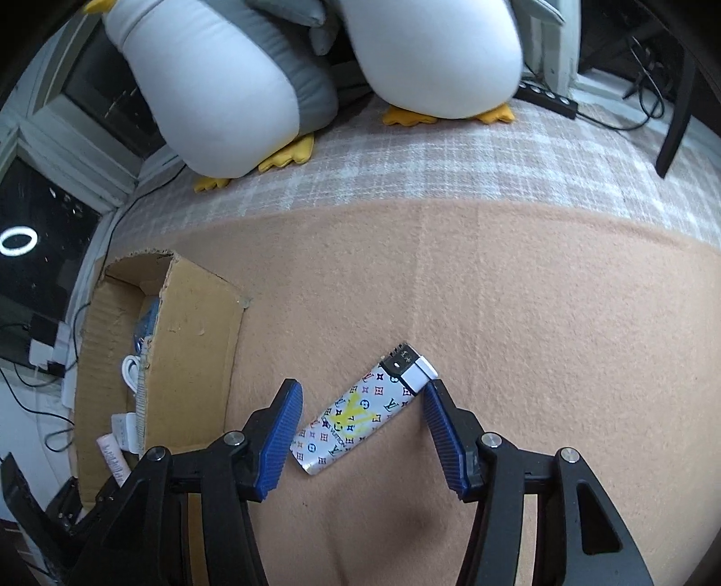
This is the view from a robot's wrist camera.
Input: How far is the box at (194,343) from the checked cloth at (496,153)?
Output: 0.221 m.
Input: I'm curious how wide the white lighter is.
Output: 0.023 m.
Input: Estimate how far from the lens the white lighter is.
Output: 0.121 m.
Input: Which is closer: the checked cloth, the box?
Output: The box.
